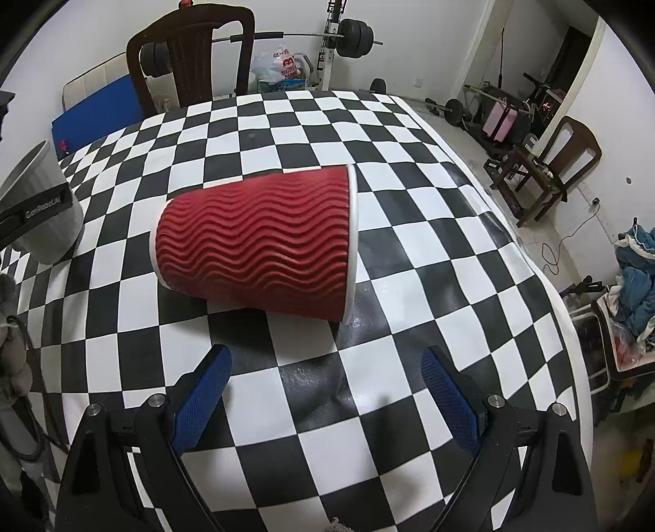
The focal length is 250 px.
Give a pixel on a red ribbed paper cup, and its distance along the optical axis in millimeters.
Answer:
(257, 242), 100 millimeters

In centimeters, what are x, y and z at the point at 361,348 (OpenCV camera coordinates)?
(2.2, 4.4, 15.2)

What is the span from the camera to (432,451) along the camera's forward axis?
124 mm

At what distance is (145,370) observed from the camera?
0.123 m

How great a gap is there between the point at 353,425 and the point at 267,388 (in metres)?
0.055

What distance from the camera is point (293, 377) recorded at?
13.8 cm

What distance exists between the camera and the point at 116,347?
12.4cm

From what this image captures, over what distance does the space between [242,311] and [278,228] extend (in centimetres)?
7.6

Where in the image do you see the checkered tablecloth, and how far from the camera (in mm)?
[409,254], 191 mm

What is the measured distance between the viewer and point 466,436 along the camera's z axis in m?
0.064

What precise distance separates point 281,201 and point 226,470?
0.480 feet

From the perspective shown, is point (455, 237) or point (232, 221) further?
point (455, 237)

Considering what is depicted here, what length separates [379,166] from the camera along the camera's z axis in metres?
0.238

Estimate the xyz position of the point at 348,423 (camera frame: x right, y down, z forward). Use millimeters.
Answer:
(13, 85, 129)

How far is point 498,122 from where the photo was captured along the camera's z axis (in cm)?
159.3

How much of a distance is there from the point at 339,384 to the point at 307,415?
0.087 feet

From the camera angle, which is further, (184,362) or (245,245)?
(184,362)

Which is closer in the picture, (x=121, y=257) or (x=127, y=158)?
(x=121, y=257)

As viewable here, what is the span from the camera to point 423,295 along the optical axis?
175 millimetres
